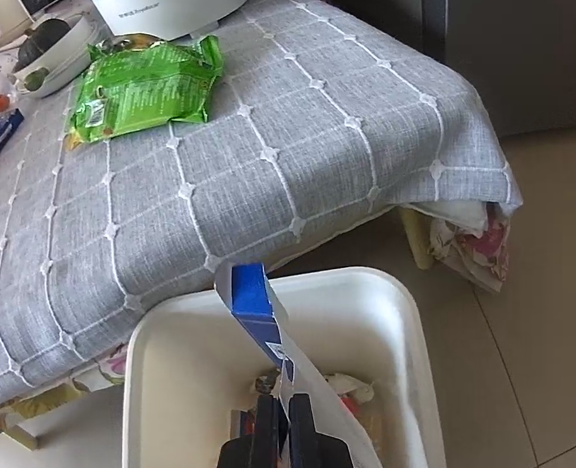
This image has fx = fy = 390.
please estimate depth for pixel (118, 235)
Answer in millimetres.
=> 289 mm
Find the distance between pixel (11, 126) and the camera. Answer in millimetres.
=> 481 mm
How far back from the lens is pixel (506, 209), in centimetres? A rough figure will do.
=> 35 cm
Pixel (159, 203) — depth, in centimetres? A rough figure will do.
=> 30 cm
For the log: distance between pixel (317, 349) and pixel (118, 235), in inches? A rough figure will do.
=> 9 in
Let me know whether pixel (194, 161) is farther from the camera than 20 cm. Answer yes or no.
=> yes
